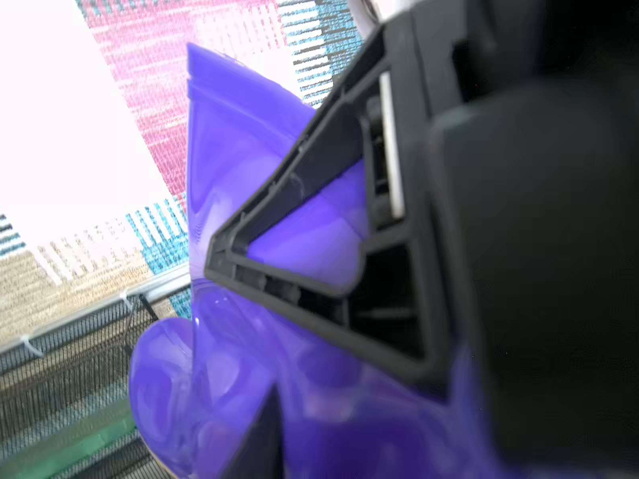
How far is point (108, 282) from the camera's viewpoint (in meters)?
0.466

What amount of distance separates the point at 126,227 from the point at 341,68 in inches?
18.09

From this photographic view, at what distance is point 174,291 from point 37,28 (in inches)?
15.05

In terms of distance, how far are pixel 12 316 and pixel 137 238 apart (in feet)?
0.682

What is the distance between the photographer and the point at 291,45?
0.454 meters

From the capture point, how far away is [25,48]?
1.151ft

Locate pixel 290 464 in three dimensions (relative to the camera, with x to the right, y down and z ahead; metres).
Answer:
(-0.006, 0.048, 0.063)

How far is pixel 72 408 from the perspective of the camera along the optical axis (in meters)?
0.364

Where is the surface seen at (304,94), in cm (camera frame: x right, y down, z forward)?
(-2.6, -24.8, 48.5)

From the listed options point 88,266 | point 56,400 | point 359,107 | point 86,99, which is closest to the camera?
point 359,107

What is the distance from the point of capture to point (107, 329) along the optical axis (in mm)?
454

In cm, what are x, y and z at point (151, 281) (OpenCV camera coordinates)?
(-27.8, 6.4, 45.7)

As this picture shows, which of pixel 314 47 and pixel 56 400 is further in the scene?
pixel 314 47

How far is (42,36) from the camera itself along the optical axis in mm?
352

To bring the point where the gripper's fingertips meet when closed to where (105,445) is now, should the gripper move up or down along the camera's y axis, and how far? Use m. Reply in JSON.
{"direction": "down", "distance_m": 0.200}

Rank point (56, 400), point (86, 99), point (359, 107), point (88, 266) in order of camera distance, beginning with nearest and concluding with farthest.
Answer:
point (359, 107), point (56, 400), point (86, 99), point (88, 266)

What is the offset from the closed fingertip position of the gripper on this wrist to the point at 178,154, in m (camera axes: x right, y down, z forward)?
(-0.233, -0.179, 0.347)

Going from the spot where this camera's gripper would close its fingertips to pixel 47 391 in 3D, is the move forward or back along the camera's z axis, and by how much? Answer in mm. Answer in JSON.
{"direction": "forward", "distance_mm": 249}

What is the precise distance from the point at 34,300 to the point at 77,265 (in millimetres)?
79

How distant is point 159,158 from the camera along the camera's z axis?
0.437 m

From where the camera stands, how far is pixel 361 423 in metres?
0.061

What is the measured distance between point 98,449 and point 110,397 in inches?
2.15

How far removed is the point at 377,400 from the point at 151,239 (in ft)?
1.664

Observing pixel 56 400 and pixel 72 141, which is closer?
pixel 56 400

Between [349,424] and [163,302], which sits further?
[163,302]

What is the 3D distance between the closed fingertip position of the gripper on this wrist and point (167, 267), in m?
0.479

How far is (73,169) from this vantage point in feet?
1.326
